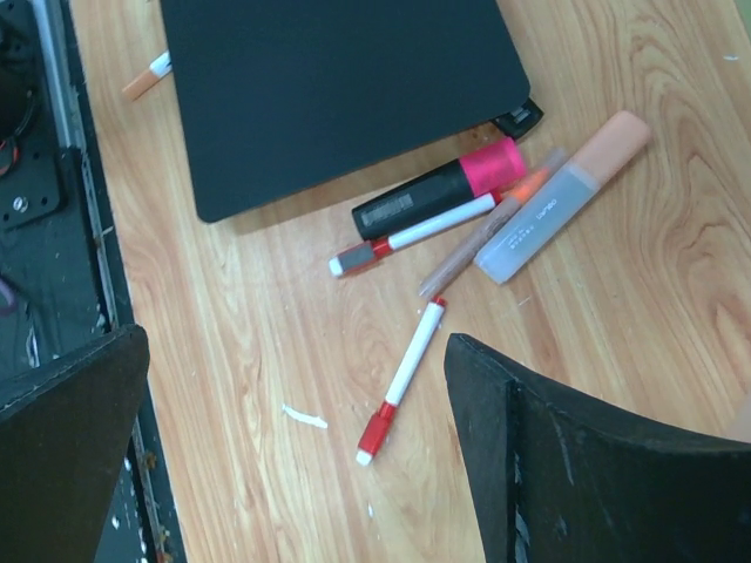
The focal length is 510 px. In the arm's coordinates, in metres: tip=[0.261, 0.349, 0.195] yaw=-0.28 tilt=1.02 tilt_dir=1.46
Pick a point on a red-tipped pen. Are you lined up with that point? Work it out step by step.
Red-tipped pen: pixel (400, 381)
Where the gripper would land if lowered straight down: (381, 339)
Gap right in the picture ≈ 0.013 m
Gap up in the picture ≈ -0.026 m
Picture right, in the arm's axes = (cos(yaw), sin(yaw)) = (cos(-0.28), sin(-0.28)) = (0.961, -0.276)
Picture up, in the arm's axes = (-sin(yaw), cos(yaw)) = (0.276, 0.961)
Move = gap right * picture right + gap up * picture up = 0.013 * (0.961, -0.276) + (-0.026) * (0.276, 0.961) = (0.005, -0.029) m
Goal = tip + move = (0.261, 0.349) + (0.005, -0.029) = (0.266, 0.320) m
Distance to move = sqrt(0.005^2 + (-0.029)^2) = 0.029 m
Lined up (within 0.02 m)? 0.029 >= 0.02, so no
